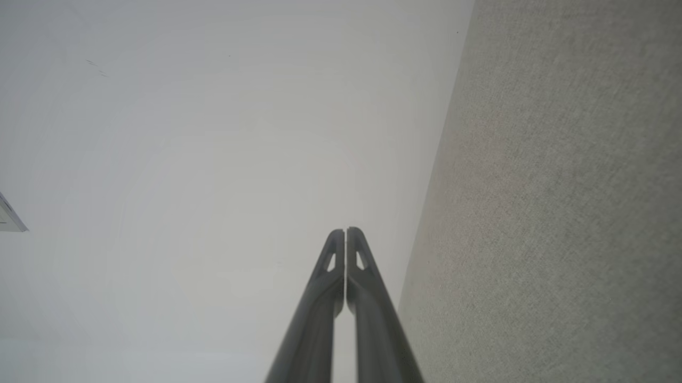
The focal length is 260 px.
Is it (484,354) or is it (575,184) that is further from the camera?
(484,354)

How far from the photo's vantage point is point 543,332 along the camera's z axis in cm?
17.8

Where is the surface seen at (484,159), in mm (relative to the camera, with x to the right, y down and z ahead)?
(144, -32, 262)

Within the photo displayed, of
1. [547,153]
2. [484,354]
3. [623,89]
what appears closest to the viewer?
[623,89]

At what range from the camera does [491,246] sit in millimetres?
241

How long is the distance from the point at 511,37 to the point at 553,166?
5.15 inches

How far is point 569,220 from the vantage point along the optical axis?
160 millimetres

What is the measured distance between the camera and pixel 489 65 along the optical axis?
0.266 metres

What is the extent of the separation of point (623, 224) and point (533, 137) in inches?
3.38

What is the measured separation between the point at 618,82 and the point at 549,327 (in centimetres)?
15.5

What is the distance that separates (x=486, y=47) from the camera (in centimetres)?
27.4

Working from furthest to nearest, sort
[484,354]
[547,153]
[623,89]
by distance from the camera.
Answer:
[484,354] → [547,153] → [623,89]

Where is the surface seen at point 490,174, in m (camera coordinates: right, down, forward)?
(0.141, -0.016, 0.248)

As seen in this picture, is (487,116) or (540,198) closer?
(540,198)

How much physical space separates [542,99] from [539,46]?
42 mm

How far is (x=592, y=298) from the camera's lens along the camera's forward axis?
144 millimetres

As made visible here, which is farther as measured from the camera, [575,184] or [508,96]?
[508,96]

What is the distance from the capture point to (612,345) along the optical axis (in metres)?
0.132

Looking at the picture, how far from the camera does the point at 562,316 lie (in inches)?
6.45

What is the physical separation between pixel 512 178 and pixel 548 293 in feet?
0.294

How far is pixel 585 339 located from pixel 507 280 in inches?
2.82

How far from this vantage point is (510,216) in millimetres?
217

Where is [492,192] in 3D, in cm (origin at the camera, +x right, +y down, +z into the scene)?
(14.0, 0.1, 24.3)
